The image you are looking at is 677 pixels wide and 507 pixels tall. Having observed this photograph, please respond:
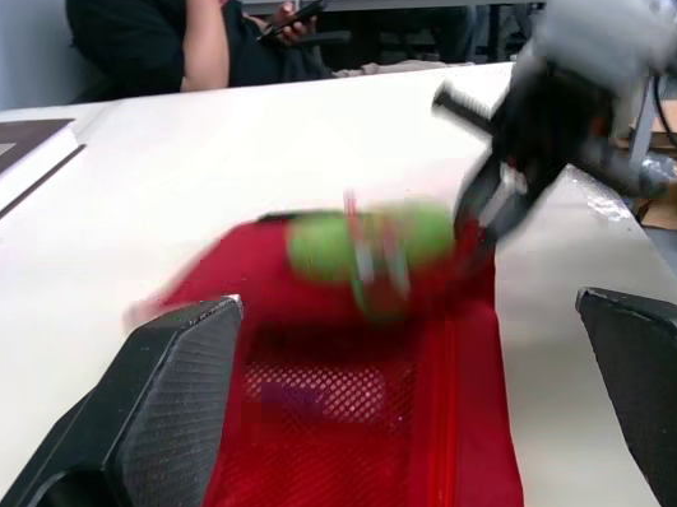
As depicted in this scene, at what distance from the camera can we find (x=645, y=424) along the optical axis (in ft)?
0.249

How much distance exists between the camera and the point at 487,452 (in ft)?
0.748

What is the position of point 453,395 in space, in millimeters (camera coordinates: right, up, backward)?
(59, -73, -251)

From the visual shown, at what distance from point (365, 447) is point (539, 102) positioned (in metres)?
0.184

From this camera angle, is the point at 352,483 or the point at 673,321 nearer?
the point at 673,321

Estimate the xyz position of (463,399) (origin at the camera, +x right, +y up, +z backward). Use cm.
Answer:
(6.4, -7.4, -25.0)

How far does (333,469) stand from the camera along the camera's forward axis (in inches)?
9.03

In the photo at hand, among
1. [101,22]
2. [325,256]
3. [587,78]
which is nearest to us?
[587,78]

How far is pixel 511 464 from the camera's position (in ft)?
0.739

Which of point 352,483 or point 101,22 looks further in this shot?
point 101,22

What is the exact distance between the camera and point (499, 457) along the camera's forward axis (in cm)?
22.6

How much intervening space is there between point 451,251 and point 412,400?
7.9 cm

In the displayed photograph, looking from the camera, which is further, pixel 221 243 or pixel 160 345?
pixel 221 243

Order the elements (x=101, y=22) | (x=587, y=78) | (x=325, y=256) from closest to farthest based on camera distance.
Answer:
1. (x=587, y=78)
2. (x=325, y=256)
3. (x=101, y=22)

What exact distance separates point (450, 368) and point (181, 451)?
0.692ft

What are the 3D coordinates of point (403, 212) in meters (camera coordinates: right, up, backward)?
(0.035, 0.022, -0.267)

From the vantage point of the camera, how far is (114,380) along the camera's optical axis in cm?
6.7

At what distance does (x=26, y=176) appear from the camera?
542mm

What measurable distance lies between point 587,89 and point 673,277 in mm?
181

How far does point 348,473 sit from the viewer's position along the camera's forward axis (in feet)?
0.745

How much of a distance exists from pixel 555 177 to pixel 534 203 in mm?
17

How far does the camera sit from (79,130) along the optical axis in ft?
2.207

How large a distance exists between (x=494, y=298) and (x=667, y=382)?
239 millimetres
